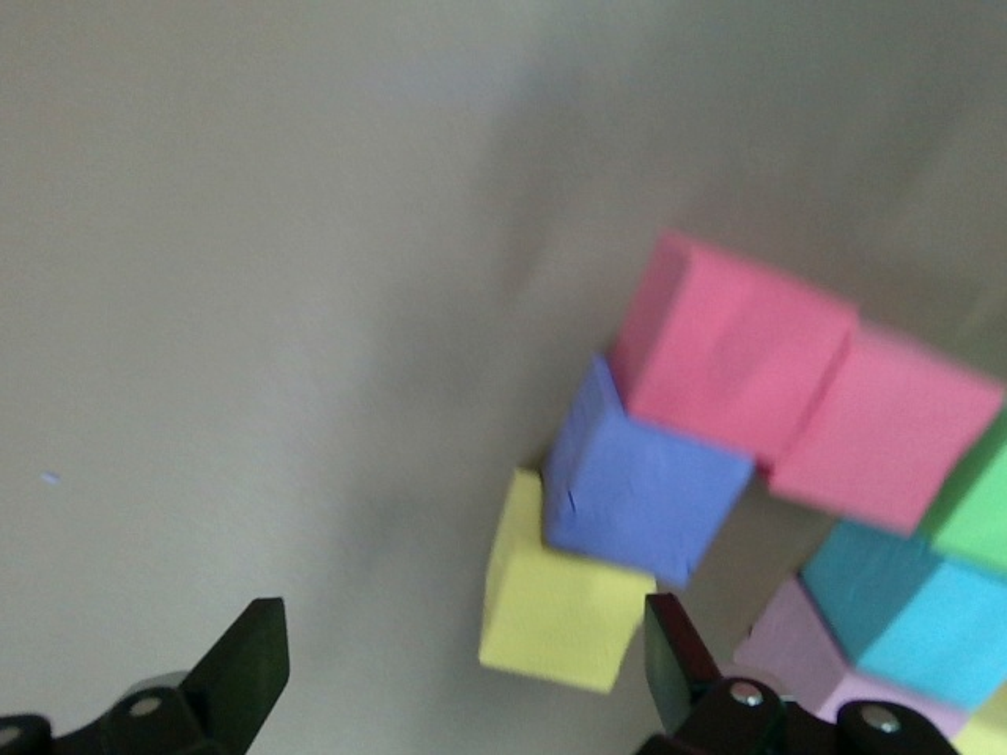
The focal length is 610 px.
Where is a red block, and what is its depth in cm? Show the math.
Location: (729, 346)
Endpoints: (695, 433), (762, 267)
Span in the image = sqrt((762 - 695)**2 + (433 - 267)**2) = 179 px
Real span ~ 5.9 cm
Distance = focal length * real span / span in the image = 610 * 5.9 / 179 = 20.1 cm
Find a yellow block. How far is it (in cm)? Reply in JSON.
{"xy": [560, 612], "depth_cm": 23.7}
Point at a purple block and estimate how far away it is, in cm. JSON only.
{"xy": [641, 494], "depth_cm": 22.1}
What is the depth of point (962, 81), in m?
0.222
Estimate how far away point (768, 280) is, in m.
0.192
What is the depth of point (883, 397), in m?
0.203
